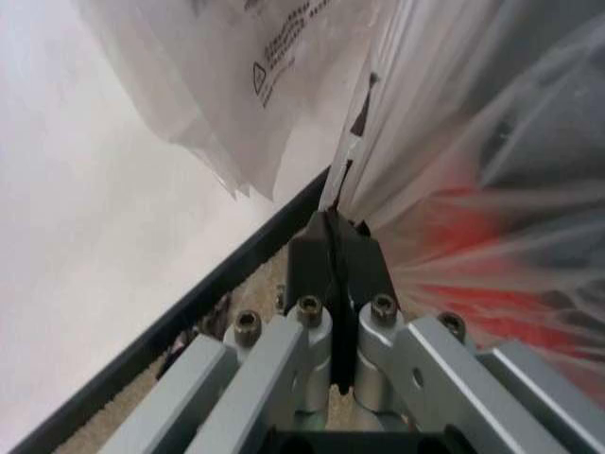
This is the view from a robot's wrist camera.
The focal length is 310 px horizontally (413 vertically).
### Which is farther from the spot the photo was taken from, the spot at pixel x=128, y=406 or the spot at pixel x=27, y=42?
the spot at pixel x=128, y=406

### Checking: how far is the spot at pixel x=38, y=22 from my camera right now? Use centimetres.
20.8 centimetres

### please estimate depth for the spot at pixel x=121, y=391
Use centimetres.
45.6 centimetres

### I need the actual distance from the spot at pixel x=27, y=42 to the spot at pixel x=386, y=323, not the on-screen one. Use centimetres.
27.1 centimetres

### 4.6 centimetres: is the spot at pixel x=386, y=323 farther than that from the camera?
yes

